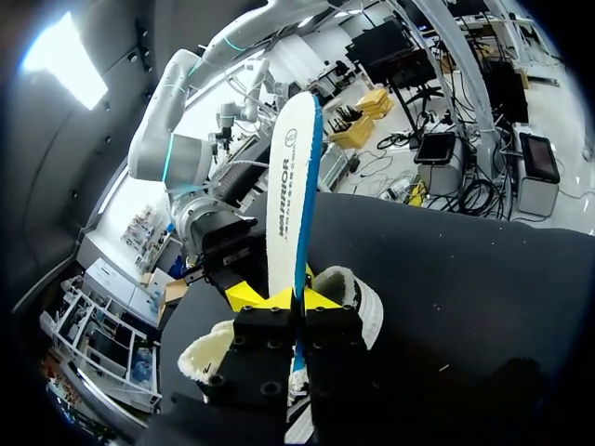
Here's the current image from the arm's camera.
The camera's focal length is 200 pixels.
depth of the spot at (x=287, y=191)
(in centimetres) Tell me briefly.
The estimated depth of the spot at (x=287, y=191) from the camera is 11cm.
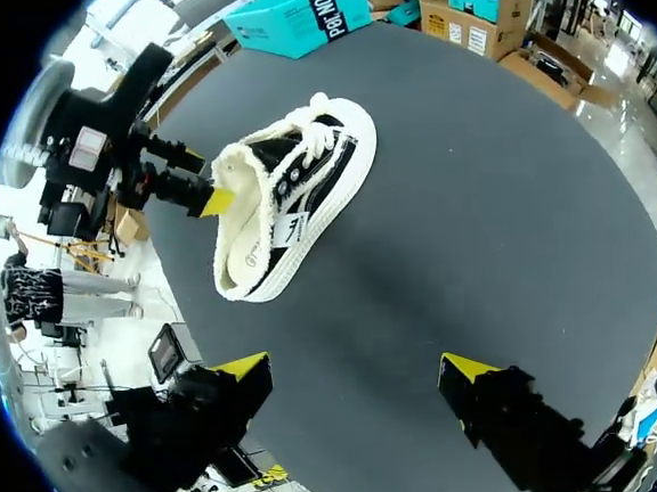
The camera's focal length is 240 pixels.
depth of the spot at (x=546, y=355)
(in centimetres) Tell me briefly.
The estimated depth of the spot at (x=546, y=355) from the camera is 15cm.
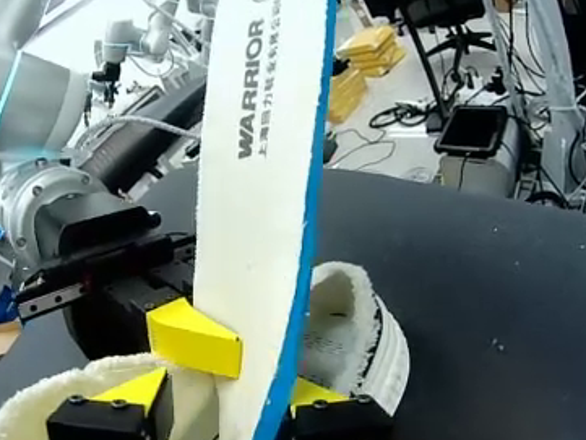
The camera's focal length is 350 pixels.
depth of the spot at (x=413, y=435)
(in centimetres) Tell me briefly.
The estimated depth of the spot at (x=413, y=435) from the camera is 13cm.
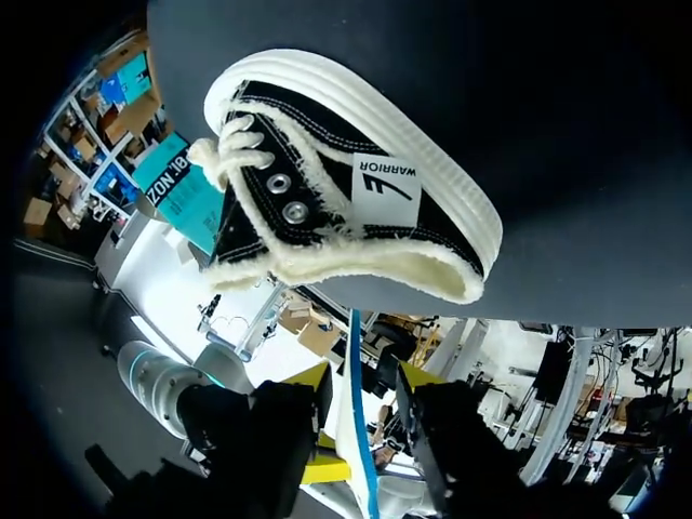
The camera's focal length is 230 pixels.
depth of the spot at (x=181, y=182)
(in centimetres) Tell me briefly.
The estimated depth of the spot at (x=181, y=182) from the camera is 32cm.
